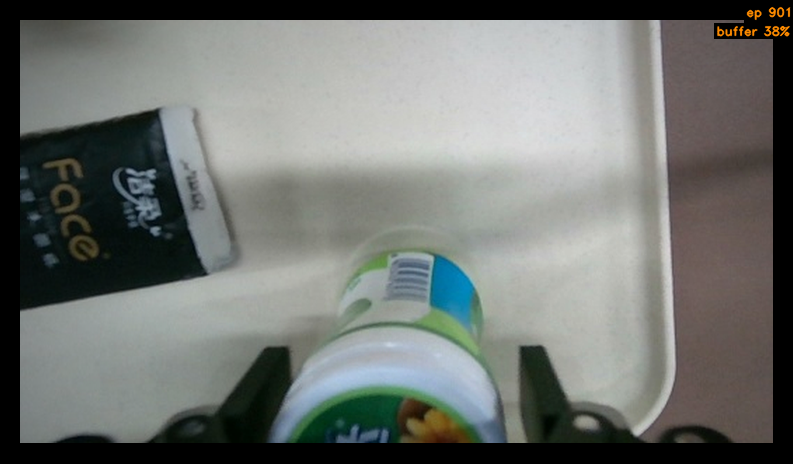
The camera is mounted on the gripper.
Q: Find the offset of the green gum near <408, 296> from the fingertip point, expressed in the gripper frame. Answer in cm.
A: right 0 cm, up 2 cm, back 0 cm
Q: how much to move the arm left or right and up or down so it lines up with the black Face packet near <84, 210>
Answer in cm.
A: left 10 cm, up 4 cm
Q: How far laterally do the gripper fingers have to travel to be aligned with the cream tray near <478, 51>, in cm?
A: right 2 cm
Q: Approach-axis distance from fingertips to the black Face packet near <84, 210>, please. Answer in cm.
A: 1 cm
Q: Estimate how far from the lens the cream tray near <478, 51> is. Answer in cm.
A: 18 cm
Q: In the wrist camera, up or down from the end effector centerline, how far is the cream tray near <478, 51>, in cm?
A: up 9 cm
